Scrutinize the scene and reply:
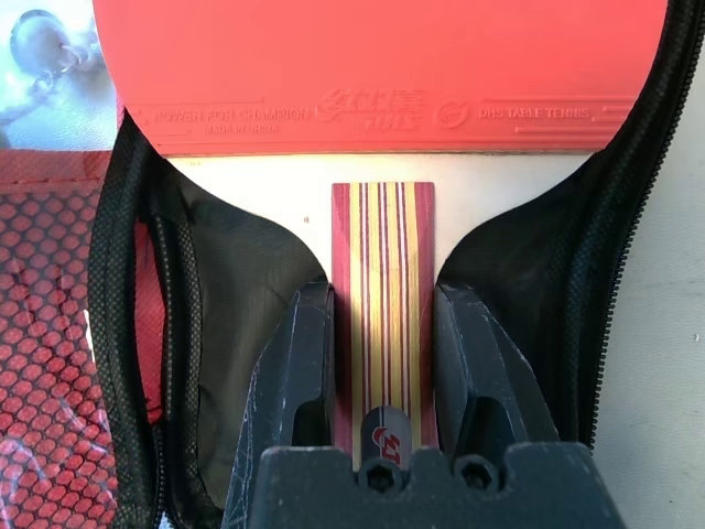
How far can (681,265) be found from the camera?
116mm

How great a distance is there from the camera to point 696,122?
0.120m

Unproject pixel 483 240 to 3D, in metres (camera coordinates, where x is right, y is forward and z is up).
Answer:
(0.038, 0.122, 0.007)

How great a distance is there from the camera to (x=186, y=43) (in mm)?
106

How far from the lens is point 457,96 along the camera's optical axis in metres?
0.105

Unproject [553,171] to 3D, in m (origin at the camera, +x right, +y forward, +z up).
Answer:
(0.052, 0.108, 0.023)

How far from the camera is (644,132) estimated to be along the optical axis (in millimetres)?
115

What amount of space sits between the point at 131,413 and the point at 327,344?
2.78 inches

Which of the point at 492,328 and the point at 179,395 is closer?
the point at 492,328

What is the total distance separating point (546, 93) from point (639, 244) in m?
0.051

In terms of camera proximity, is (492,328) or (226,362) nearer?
(492,328)

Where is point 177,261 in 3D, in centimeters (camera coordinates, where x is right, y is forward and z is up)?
(-5.1, 13.2, 0.1)

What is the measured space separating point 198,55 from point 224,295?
67mm

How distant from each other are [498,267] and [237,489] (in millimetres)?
89

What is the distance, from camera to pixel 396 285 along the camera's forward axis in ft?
0.362

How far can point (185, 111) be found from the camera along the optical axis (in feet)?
0.359

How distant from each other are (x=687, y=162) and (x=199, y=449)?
16.4cm

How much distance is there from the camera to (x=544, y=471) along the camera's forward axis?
59mm

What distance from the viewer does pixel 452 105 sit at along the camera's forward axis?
0.106 m

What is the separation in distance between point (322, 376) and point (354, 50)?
7.7 cm
